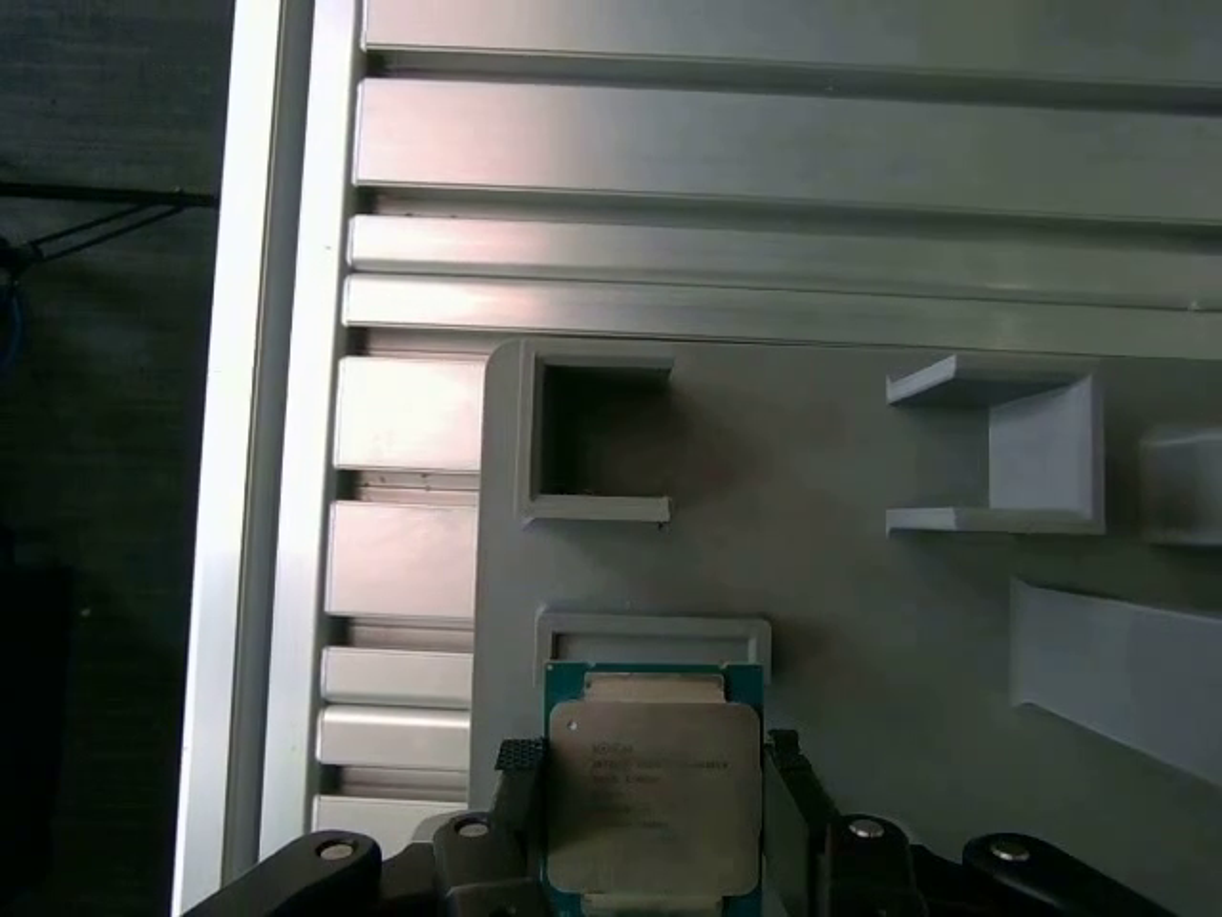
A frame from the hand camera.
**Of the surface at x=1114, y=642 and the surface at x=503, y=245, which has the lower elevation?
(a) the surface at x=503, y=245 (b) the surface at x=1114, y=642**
(a) the surface at x=503, y=245

